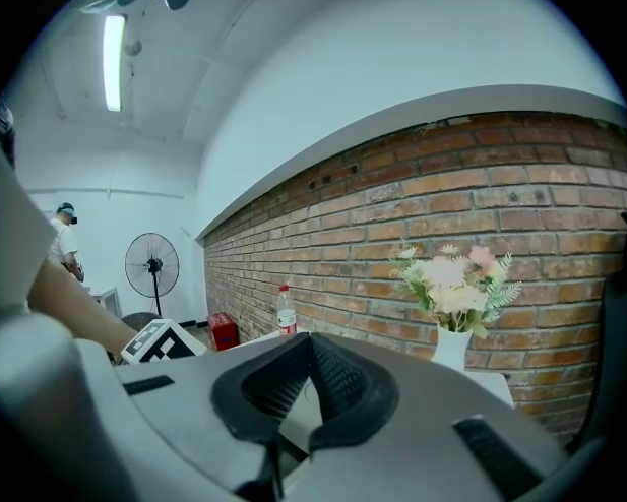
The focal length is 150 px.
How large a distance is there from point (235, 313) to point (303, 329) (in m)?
0.854

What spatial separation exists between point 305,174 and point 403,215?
45.2 cm

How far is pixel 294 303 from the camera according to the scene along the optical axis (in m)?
0.667

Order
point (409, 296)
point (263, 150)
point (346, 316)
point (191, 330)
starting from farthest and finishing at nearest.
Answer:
point (191, 330) → point (263, 150) → point (346, 316) → point (409, 296)

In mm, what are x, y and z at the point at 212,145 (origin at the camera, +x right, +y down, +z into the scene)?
(-1282, -1354, 1534)

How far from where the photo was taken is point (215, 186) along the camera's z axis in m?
1.177

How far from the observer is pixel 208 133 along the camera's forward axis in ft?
6.034

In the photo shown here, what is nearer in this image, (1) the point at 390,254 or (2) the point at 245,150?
(1) the point at 390,254

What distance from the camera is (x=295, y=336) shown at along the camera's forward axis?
98mm

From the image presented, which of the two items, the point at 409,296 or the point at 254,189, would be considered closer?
the point at 409,296

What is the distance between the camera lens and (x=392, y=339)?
1.264 ft

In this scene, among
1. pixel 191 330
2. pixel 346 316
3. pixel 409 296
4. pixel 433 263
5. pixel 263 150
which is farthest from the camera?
pixel 191 330

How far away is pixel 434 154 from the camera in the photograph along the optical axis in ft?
1.038

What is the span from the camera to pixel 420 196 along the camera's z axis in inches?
13.91

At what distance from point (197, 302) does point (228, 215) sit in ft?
5.838

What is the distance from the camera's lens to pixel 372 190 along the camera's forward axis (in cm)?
44.5

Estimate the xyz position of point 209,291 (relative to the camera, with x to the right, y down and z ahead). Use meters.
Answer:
(-1.413, 0.543, 1.818)

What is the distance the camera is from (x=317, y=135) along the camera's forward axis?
409mm

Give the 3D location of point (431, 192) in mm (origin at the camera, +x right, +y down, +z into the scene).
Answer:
(310, -155, 333)

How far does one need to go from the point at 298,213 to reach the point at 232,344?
1.222 metres

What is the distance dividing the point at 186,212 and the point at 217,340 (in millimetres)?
2019

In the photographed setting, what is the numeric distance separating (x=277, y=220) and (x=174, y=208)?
7.405 ft

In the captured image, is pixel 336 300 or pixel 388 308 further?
pixel 336 300
